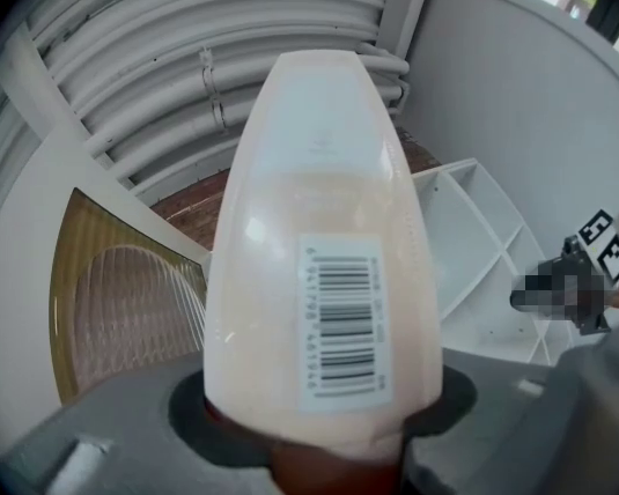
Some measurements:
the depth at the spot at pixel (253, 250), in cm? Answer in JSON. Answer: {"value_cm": 7.5}
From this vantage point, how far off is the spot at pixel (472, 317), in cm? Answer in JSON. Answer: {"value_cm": 46.8}
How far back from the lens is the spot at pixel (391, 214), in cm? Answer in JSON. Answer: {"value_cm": 7.6}
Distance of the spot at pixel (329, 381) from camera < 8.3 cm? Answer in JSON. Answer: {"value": true}
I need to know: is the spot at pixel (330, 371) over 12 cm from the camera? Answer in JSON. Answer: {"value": false}
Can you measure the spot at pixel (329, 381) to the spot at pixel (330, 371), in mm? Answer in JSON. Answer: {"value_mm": 4}
